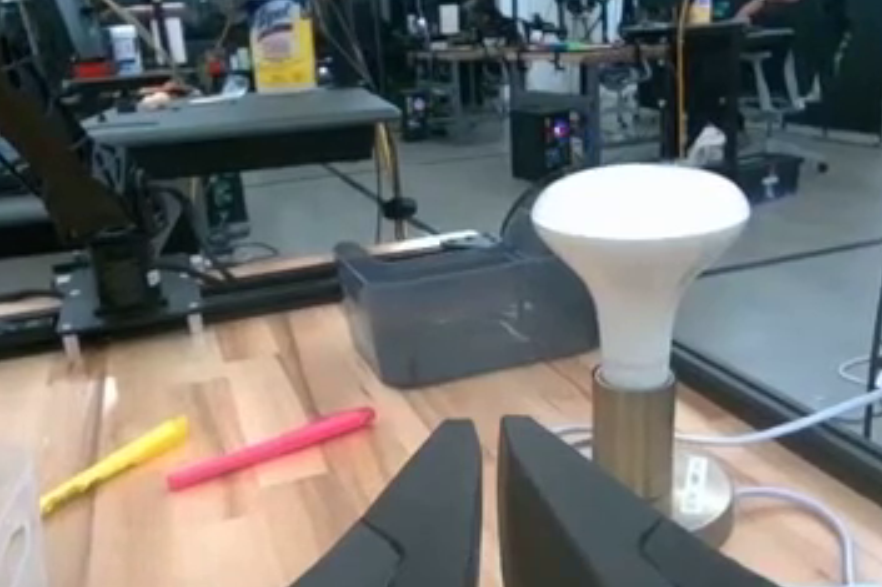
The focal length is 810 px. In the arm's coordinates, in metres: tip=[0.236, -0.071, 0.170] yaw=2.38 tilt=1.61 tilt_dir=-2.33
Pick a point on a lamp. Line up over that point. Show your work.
Lamp: at (638, 221)
Spot straight below the gripper: below the picture
Offset right in the picture ≈ 0.080 m
Offset up in the picture ≈ 0.232 m
Picture right, in the arm's axes = (cos(yaw), sin(yaw)) = (cos(2.38), sin(2.38)) = (-0.724, 0.690)
Picture up, in the arm's axes = (-sin(yaw), cos(yaw)) = (-0.690, -0.724)
Move = offset right × picture right + offset up × picture up = 0.080 × (-0.724, 0.690) + 0.232 × (-0.690, -0.724) = (-0.218, -0.113) m
New position = tip + move = (0.236, -0.071) + (-0.218, -0.113) = (0.018, -0.184) m
Distance to move = √((-0.218)² + (-0.113)²) = 0.246 m
Lined up already (within 0.02 m)? 0.246 ≥ 0.02, so no
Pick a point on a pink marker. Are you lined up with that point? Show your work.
Pink marker: at (351, 420)
Spot straight below the gripper: below the picture
Offset right in the picture ≈ -0.065 m
Offset up in the picture ≈ 0.377 m
Picture right, in the arm's axes = (cos(yaw), sin(yaw)) = (cos(2.38), sin(2.38)) = (-0.724, 0.690)
Picture up, in the arm's axes = (-sin(yaw), cos(yaw)) = (-0.690, -0.724)
Move = offset right × picture right + offset up × picture up = -0.065 × (-0.724, 0.690) + 0.377 × (-0.690, -0.724) = (-0.213, -0.318) m
New position = tip + move = (0.236, -0.071) + (-0.213, -0.318) = (0.023, -0.389) m
Distance to move = √((-0.213)² + (-0.318)²) = 0.383 m
Lined up (within 0.02 m)? 0.383 ≥ 0.02, so no
